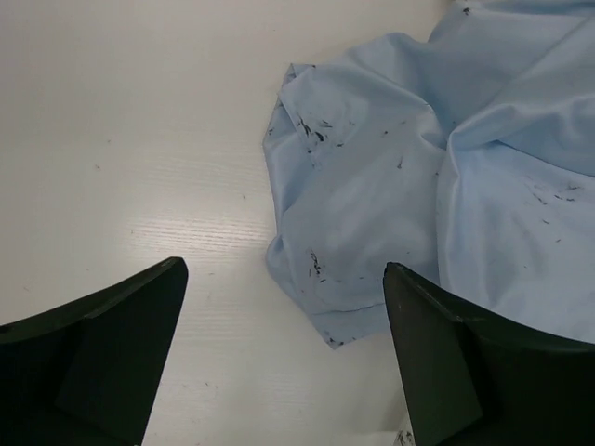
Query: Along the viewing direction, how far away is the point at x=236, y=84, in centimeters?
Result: about 42.3 cm
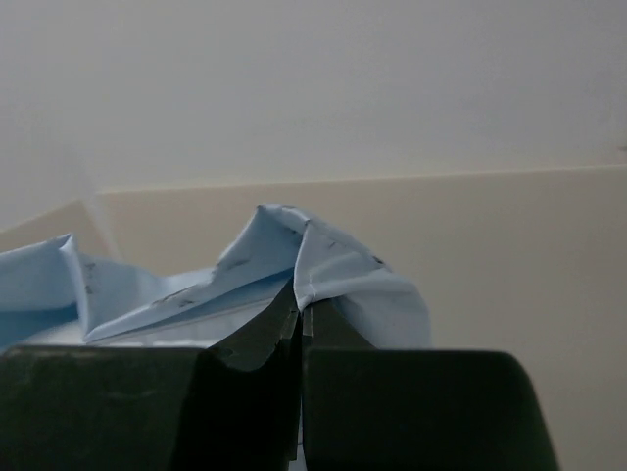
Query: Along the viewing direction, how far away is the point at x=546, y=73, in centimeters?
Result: about 35.3 cm
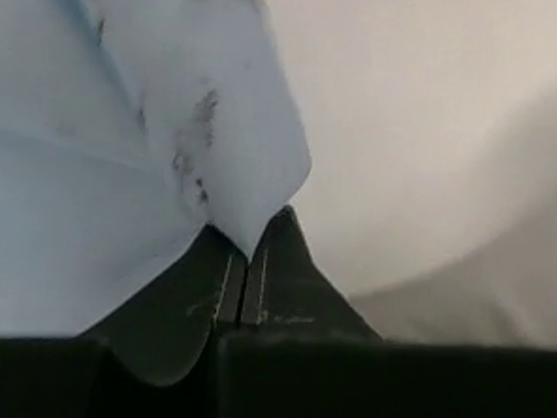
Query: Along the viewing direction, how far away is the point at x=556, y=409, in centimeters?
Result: about 3.3 cm
